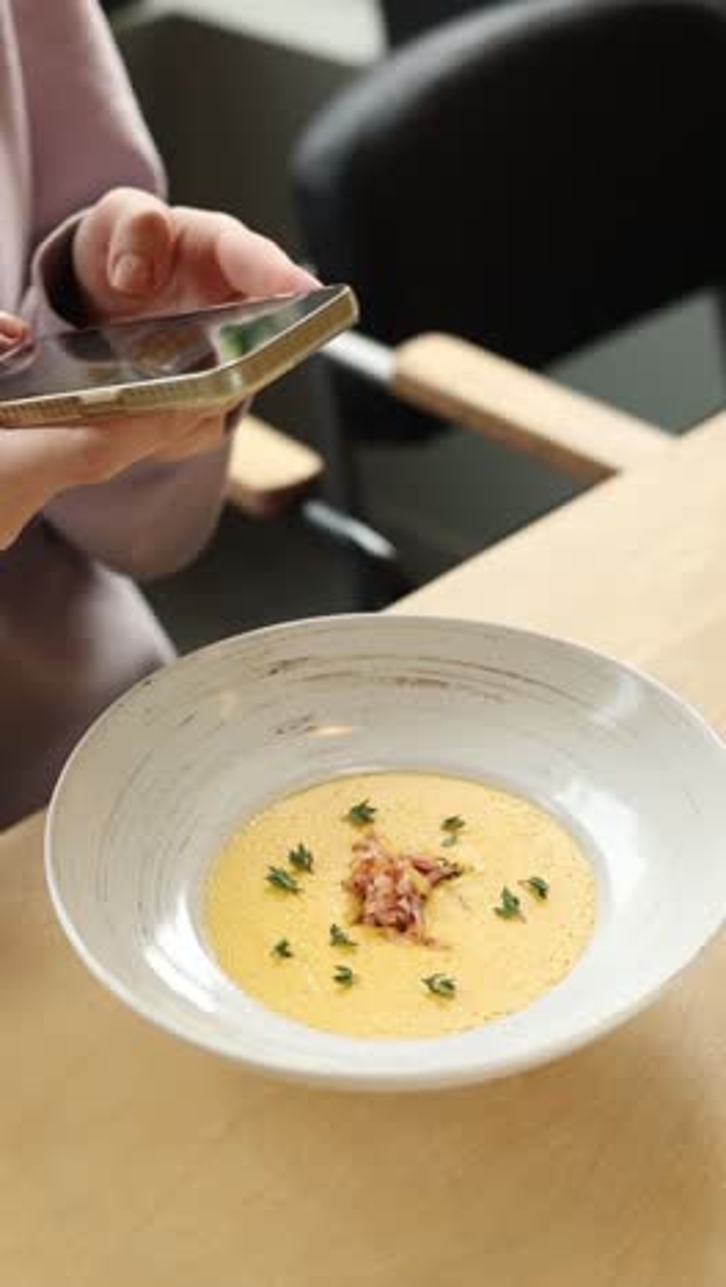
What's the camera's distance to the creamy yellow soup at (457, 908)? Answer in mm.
1168 mm.
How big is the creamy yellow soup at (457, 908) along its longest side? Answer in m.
0.150 m.
